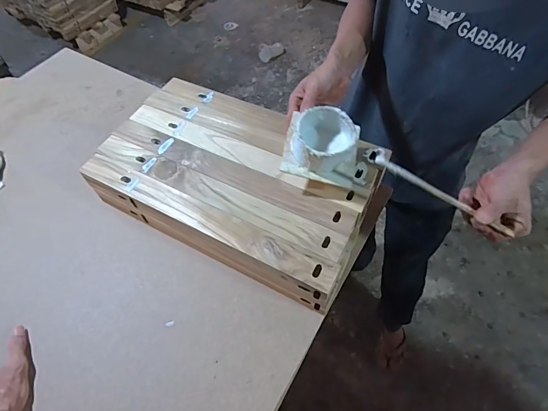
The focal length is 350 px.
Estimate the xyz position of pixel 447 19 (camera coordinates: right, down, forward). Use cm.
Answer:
(25.5, -27.4, 52.6)

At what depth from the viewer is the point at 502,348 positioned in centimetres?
135.4

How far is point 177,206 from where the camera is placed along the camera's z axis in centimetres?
53.4

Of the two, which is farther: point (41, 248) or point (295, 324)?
point (41, 248)

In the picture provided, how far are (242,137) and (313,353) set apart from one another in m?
1.002

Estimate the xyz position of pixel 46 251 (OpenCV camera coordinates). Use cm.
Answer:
(-40.3, 8.1, 61.0)

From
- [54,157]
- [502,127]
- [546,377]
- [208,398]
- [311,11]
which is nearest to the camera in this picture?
[208,398]

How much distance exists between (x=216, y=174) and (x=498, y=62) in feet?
1.481

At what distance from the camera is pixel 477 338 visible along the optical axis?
137.8 centimetres

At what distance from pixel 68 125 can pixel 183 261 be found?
1.469 feet

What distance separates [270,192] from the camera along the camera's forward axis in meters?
0.547

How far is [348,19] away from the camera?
654mm

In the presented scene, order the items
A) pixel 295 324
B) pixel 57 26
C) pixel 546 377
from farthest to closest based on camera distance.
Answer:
1. pixel 57 26
2. pixel 546 377
3. pixel 295 324

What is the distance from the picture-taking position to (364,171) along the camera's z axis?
56.3 centimetres

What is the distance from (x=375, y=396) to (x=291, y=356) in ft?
3.138

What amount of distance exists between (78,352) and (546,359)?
1599 millimetres

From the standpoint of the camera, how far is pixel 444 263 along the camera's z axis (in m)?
1.546

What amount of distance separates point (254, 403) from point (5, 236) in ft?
1.757

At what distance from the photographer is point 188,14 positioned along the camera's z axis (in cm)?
248.7

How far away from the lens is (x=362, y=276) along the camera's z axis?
1.485m

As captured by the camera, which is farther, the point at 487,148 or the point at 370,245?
the point at 487,148

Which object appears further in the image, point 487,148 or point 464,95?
point 487,148

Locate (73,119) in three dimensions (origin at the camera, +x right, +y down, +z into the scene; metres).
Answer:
(-0.450, -0.191, 0.771)
